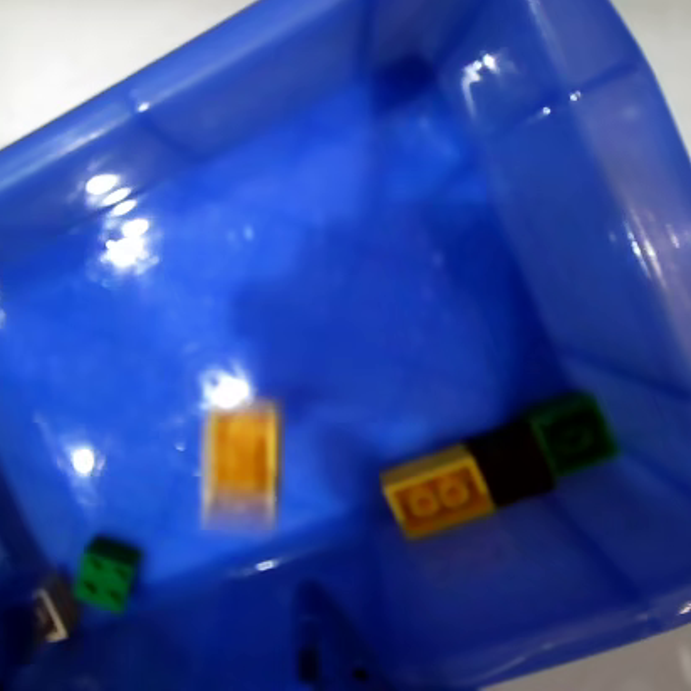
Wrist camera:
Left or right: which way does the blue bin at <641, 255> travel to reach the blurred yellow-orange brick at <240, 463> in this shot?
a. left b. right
a
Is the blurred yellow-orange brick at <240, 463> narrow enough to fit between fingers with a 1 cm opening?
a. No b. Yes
a
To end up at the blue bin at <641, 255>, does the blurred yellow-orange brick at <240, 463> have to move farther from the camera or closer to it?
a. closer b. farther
a
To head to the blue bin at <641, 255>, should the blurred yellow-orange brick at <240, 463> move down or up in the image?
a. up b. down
a
